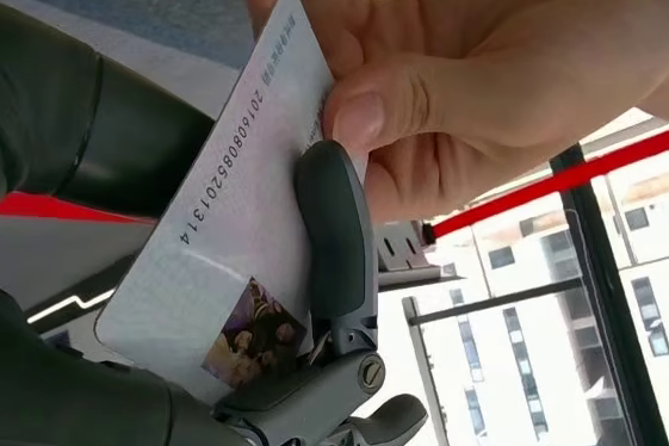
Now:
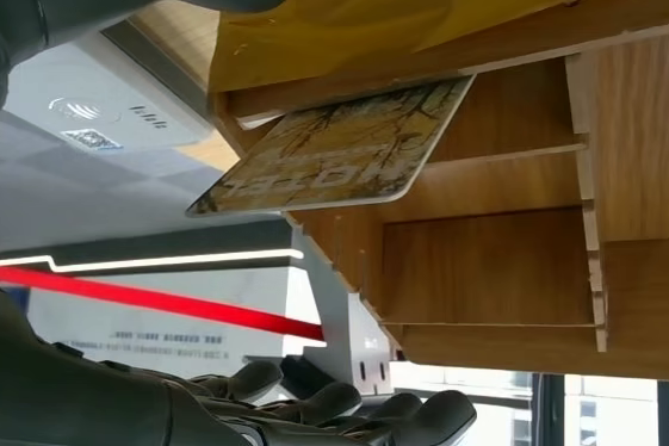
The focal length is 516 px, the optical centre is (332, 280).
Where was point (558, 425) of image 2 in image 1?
[622, 313]
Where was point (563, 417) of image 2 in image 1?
[626, 302]
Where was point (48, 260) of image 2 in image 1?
[75, 300]
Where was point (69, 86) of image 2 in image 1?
out of view
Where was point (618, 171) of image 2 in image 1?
out of view
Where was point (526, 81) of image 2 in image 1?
out of view
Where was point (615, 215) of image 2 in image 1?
out of view
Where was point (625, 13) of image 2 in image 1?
out of view
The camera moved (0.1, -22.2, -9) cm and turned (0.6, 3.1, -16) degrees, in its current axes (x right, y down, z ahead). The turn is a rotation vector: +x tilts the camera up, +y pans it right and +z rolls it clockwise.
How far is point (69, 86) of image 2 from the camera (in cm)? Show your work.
Match in image 1: out of view, so can't triangulate
Depth by eye ≈ 21.9 cm
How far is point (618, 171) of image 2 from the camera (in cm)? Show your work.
Match in image 1: out of view, so can't triangulate
Depth by eye ≈ 18.9 cm
